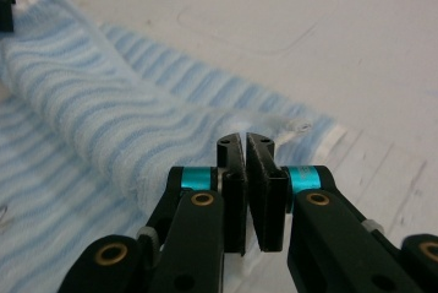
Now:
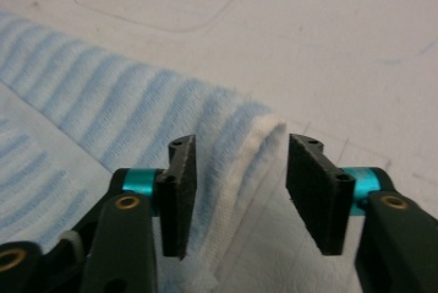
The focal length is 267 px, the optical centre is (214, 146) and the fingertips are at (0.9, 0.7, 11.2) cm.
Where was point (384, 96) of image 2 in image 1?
[425, 117]
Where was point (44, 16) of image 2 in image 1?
[157, 33]
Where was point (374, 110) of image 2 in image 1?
[416, 126]
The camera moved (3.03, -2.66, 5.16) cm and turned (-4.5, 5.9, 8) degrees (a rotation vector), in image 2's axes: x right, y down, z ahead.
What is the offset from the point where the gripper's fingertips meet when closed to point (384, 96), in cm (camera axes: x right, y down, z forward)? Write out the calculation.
Same point in image 1: (425, 117)
Lens distortion: small
Without the rotation = (425, 117) rotated by (4.5, -5.9, -8) degrees = (379, 73)
Disparity in y = 73 - 96 = -23 px
Pixels from centre = 73 - 146 = -73 px
Depth = (focal length × move down - pixels from centre × move ahead) / disparity = (267 × (-2.66) - (-73) × 5.16) / (-23) = (-710.22 - (-376.68)) / (-23) = -333.54 / (-23) = 14.5 cm
Right of the camera = (x - centre x) × depth / focal length = (384 - 214) × 14.5 / 267 = 9.2 cm
Down from the camera = (y - centre y) × depth / focal length = (96 - 146) × 14.5 / 267 = -2.7 cm
From the fingertips = (right, down, depth) - fingertips = (9.2, -2.7, 14.5) - (0.9, 0.7, 11.2) = (8.3, -3.4, 3.3) cm
Between the fingers? no
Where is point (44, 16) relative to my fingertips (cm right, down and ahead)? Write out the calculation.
Same point in image 1: (157, 33)
Lens distortion: small
Without the rotation = (157, 33) rotated by (4.5, -5.9, -8) degrees = (107, 15)
Disparity in x = 107 - 44 = 63 px
Pixels from centre = 107 - 214 = -107 px
Depth = (focal length × move right - pixels from centre × move ahead) / disparity = (267 × 3.03 - (-107) × 5.16) / 63 = (809.01 - (-552.12)) / 63 = 1361.13 / 63 = 21.6 cm
Right of the camera ≈ -13.9 cm
Down from the camera ≈ -10.6 cm
From the fingertips = (right, down, depth) - fingertips = (-13.9, -10.6, 21.6) - (0.9, 0.7, 11.2) = (-14.8, -11.3, 10.4) cm
Between the fingers? no
